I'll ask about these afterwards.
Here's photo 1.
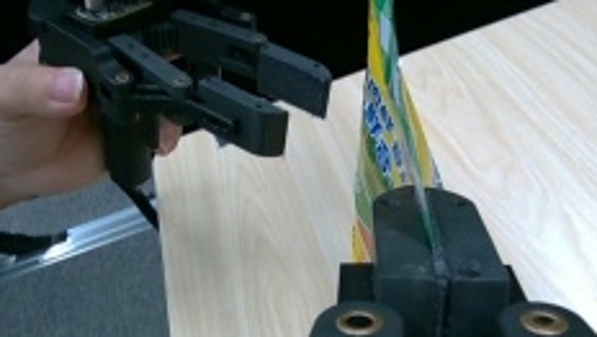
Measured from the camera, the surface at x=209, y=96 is 24.0 centimeters away.
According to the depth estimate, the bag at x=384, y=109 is 11.4 centimeters from the camera.
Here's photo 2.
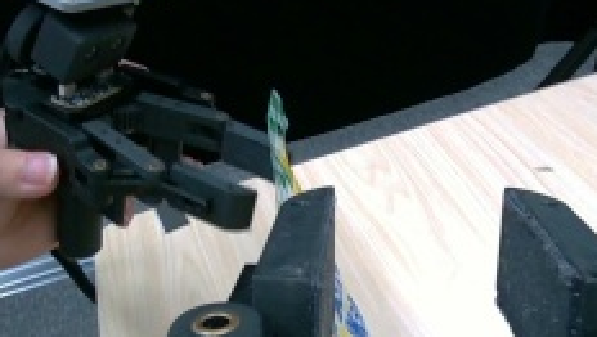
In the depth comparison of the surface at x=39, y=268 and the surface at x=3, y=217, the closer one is the surface at x=3, y=217.
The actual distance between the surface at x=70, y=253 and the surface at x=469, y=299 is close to 25.8 centimeters.
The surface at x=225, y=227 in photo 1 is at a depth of 41.1 centimeters.
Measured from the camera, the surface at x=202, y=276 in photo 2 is 43.6 centimeters away.
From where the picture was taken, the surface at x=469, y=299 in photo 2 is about 37.7 centimeters away.
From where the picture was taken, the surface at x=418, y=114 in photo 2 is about 144.8 centimeters away.
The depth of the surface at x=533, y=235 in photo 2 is 8.2 centimeters.
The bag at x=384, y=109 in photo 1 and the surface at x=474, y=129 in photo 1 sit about 32.2 centimeters from each other.
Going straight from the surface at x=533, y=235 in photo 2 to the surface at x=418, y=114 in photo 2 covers 140.2 centimeters.
